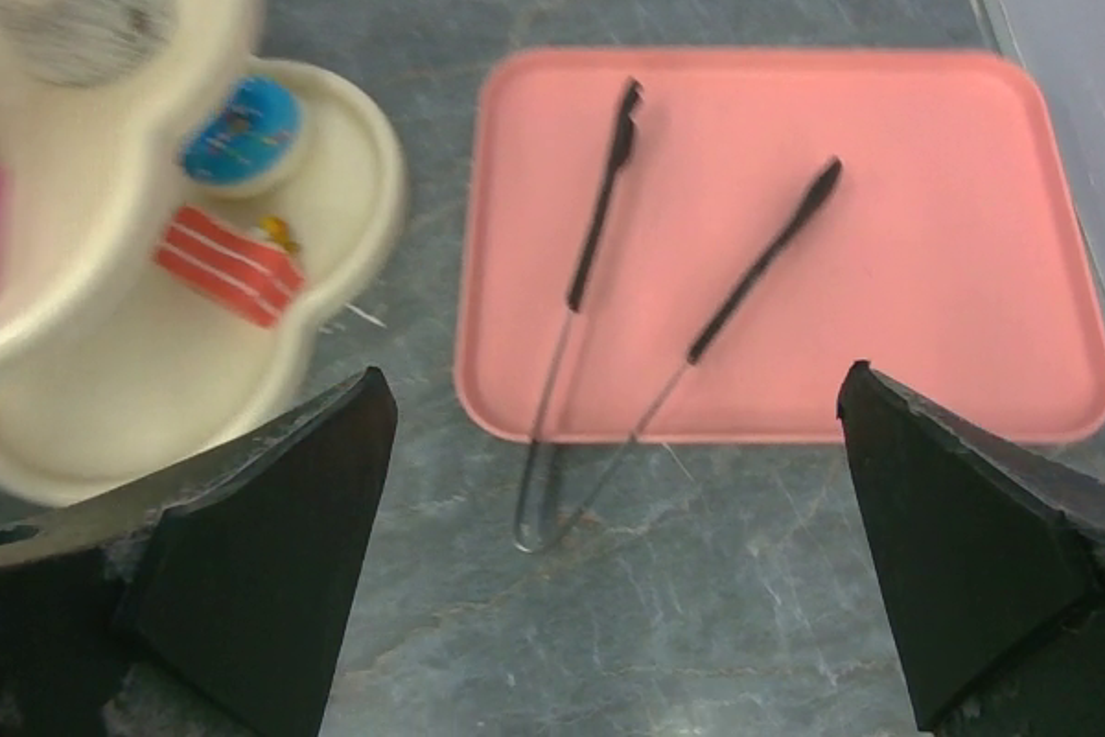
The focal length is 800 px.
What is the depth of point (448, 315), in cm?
39.2
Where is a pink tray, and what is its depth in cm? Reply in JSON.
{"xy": [934, 284], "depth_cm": 39.5}
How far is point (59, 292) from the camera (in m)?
0.25
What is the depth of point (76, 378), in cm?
37.4
